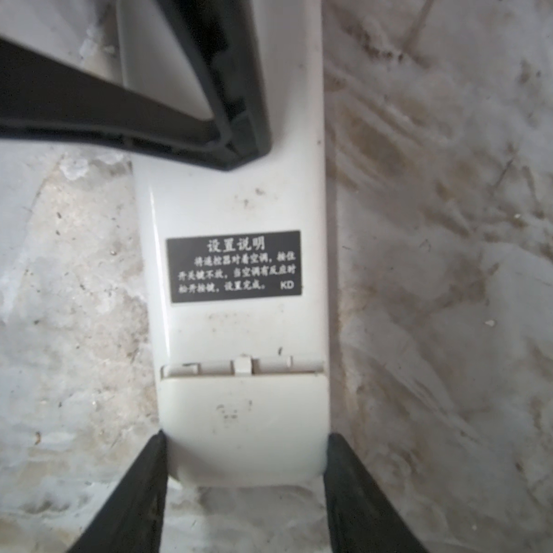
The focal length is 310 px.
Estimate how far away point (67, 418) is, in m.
0.11
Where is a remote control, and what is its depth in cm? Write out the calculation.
Location: (231, 200)
Edge pixels: (141, 245), (326, 241)
Size in pixels = sqrt((326 - 141)^2 + (245 - 241)^2) = 185 px
True size: about 5.1 cm
Depth = focal length * true size / size in pixels = 310 * 5.1 / 185 = 8.5 cm
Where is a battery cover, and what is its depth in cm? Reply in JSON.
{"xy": [243, 416], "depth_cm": 8.8}
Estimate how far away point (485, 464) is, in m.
0.12
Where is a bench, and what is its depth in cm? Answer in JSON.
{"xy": [481, 287], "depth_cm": 11.1}
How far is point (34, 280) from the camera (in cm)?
10.2
